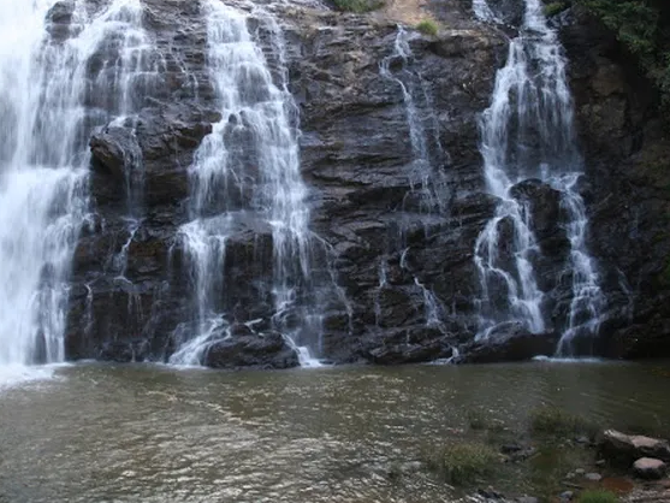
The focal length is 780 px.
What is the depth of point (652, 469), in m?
8.281
